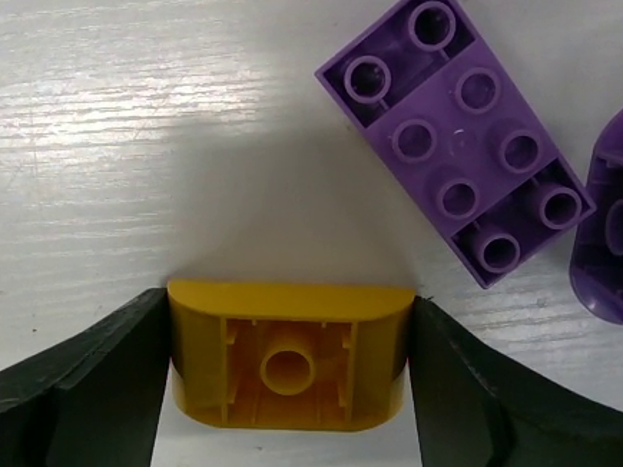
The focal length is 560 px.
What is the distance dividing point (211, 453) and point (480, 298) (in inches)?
3.53

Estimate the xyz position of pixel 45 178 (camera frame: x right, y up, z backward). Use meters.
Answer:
(-0.067, 0.014, -0.141)

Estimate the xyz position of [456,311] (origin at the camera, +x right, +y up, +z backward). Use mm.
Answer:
(39, -21, -152)

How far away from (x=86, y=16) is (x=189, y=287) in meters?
0.069

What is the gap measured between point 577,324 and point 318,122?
90 millimetres

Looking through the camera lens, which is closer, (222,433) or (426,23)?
(426,23)

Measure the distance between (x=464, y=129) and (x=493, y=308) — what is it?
0.183 feet

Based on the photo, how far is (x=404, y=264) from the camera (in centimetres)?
14.8

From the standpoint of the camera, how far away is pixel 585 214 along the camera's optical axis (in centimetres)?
12.5

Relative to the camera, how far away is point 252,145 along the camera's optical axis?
0.139 meters

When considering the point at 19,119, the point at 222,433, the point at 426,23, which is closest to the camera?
the point at 426,23

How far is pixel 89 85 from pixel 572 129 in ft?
0.386

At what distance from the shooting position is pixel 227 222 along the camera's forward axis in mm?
144

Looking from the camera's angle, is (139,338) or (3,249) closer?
(139,338)

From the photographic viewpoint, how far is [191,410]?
140mm

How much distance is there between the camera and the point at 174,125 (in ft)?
0.450

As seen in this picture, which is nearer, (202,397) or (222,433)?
(202,397)

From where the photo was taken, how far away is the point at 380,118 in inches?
4.67

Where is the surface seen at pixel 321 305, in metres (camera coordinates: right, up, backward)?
(0.002, -0.017, -0.136)

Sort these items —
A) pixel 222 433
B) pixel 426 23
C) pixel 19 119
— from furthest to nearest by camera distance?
pixel 222 433 > pixel 19 119 > pixel 426 23

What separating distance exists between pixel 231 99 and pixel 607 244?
3.81 inches

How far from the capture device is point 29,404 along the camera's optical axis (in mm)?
75

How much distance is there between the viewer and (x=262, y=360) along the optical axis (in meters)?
0.133
